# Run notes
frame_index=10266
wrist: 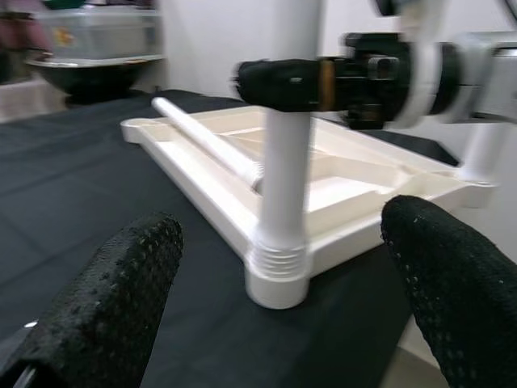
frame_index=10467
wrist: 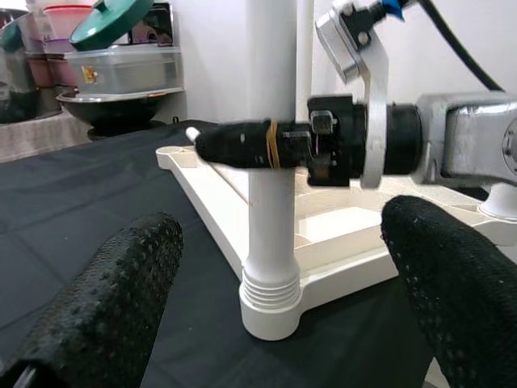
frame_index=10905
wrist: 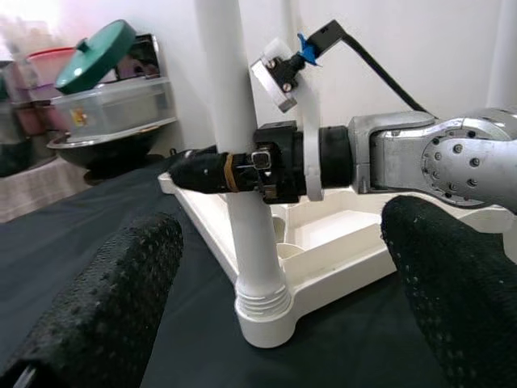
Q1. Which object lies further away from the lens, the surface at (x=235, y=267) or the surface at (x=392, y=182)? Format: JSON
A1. {"value": "surface at (x=235, y=267)"}

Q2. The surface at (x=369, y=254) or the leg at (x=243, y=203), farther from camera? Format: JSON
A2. {"value": "surface at (x=369, y=254)"}

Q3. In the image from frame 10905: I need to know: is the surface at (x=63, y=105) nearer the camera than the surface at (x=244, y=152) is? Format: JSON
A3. {"value": false}

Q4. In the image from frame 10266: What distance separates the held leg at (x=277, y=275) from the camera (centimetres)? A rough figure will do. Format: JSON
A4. {"value_cm": 25}

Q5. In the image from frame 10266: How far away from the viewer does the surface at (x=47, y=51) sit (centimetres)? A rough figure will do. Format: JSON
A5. {"value_cm": 103}

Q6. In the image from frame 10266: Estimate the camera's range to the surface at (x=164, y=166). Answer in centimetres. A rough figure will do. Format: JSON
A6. {"value_cm": 50}

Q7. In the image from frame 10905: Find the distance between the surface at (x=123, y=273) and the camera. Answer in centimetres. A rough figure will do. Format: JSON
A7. {"value_cm": 7}

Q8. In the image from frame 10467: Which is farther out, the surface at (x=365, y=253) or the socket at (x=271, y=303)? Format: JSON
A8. {"value": "surface at (x=365, y=253)"}

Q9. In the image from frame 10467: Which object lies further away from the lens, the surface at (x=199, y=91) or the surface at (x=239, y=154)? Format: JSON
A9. {"value": "surface at (x=199, y=91)"}

